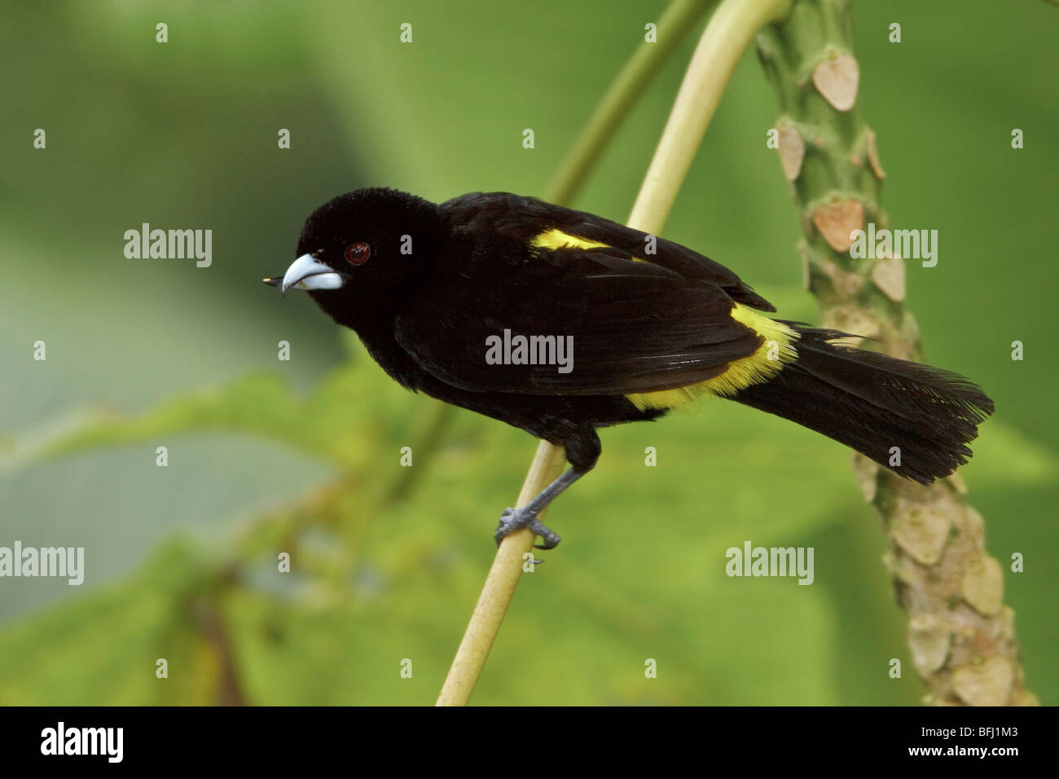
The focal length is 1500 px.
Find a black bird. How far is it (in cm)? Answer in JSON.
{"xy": [599, 332], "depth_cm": 35.3}
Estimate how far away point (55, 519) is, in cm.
49.0
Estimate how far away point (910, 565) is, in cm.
33.7
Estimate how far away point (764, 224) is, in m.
0.462
